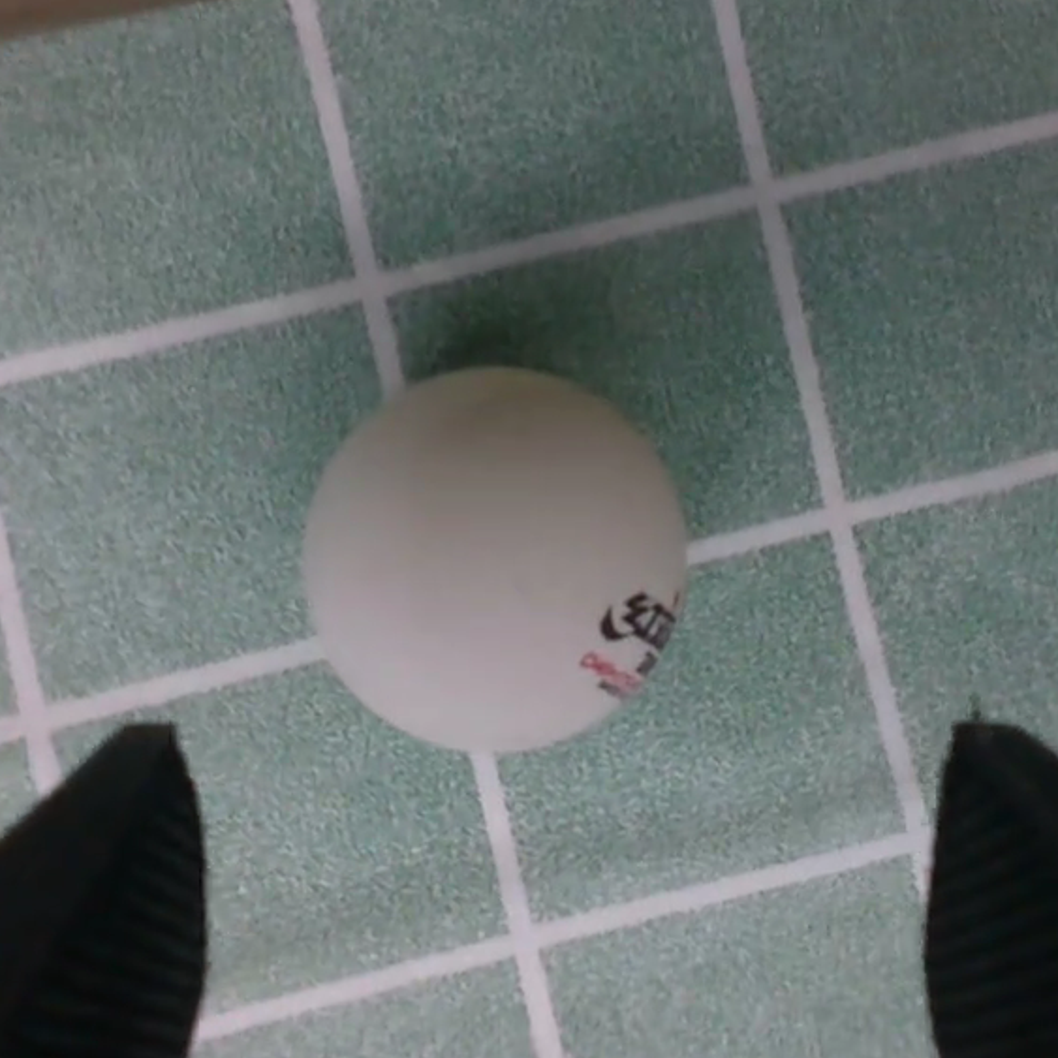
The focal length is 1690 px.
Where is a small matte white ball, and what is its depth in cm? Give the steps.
Position in the image: (493, 527)
Opposite edges: (408, 732), (580, 390)
Size in pixels = sqrt((580 - 408)^2 + (732 - 390)^2) = 383 px
Real size: about 3.8 cm
Depth = focal length * real size / size in pixels = 1690 * 3.8 / 383 = 16.8 cm
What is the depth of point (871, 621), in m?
0.204
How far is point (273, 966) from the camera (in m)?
0.196
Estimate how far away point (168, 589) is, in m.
0.195
